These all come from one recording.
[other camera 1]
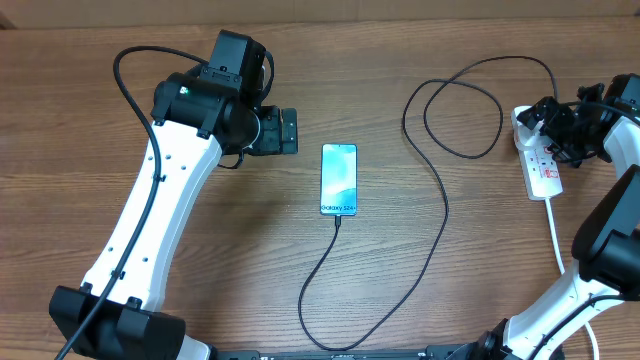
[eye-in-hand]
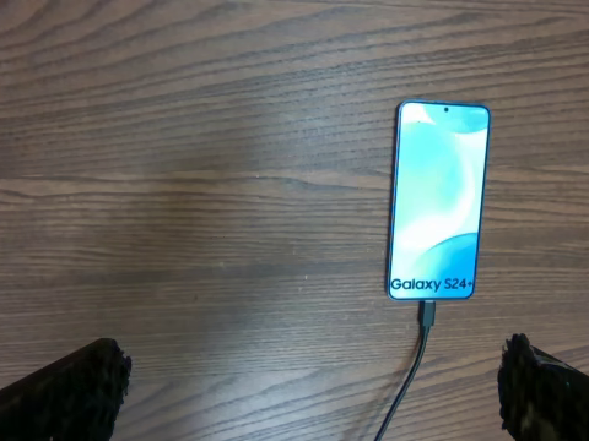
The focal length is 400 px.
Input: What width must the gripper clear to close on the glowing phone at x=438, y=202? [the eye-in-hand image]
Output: Close to 7.4 centimetres.
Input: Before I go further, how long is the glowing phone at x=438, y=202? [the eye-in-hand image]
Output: My estimate is 15.7 centimetres.
